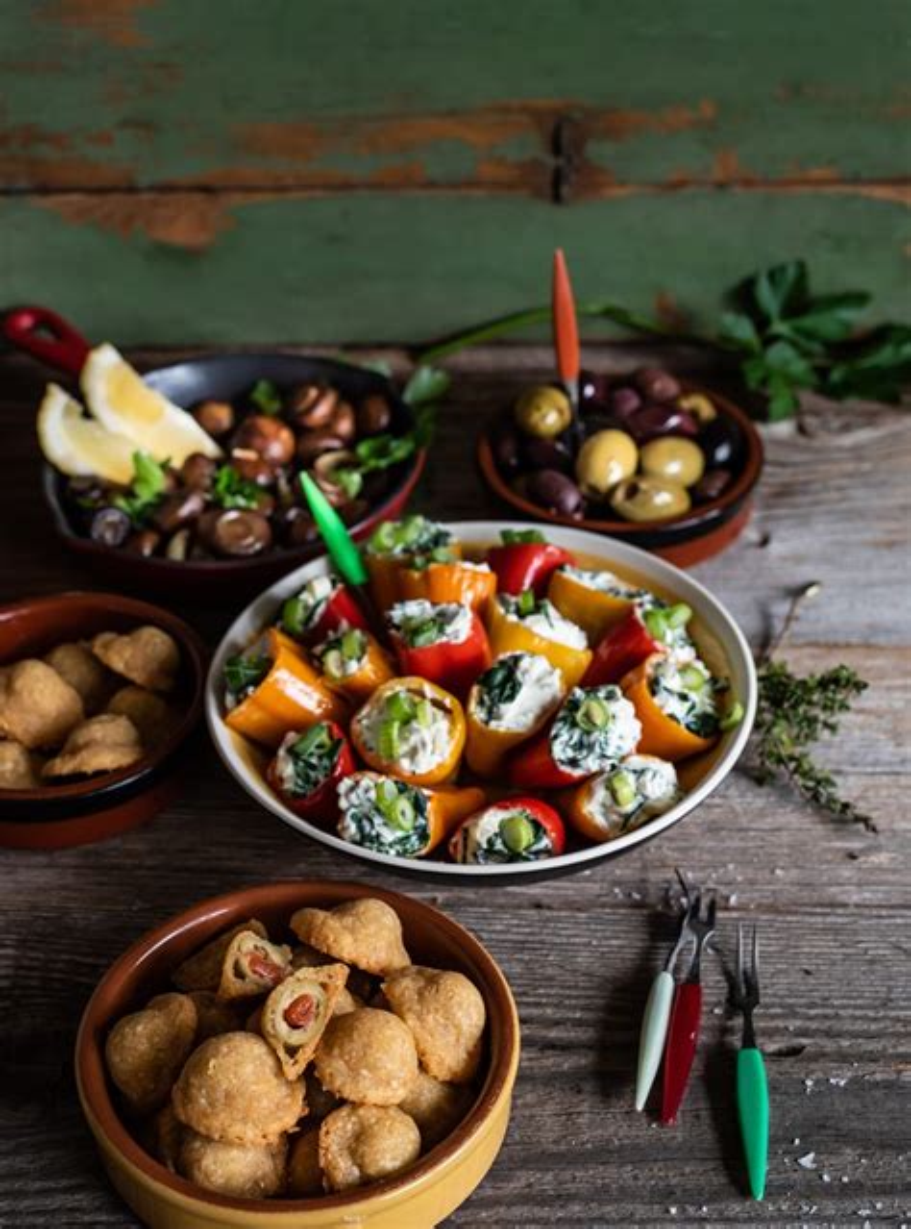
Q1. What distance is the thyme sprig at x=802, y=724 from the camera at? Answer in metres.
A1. 0.955 metres.

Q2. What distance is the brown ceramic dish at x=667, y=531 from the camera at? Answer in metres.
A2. 1.039 metres.

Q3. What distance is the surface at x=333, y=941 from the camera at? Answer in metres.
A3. 0.802 metres.

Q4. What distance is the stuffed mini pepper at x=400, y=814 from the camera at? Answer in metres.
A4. 0.858 metres.

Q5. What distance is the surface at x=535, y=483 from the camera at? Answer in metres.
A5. 1.065 metres.

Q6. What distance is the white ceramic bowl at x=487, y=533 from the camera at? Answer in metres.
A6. 1.003 metres.

